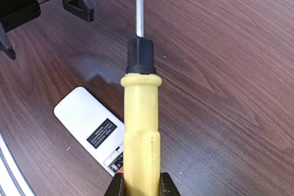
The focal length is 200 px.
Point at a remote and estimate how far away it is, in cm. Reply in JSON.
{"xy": [85, 121], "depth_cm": 23.2}
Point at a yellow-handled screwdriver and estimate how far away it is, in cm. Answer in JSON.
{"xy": [142, 123], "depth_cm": 8.2}
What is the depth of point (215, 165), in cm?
21.1
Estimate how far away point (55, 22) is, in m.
0.36
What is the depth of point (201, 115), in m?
0.25
